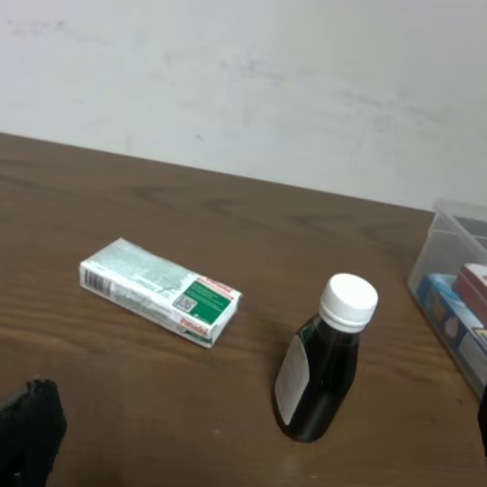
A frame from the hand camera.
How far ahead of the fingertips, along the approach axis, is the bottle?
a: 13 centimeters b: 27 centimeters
a
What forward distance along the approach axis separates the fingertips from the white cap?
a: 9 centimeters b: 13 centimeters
b
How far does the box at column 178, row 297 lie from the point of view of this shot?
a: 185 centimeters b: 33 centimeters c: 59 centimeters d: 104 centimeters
b
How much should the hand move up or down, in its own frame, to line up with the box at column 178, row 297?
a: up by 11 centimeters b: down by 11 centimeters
b
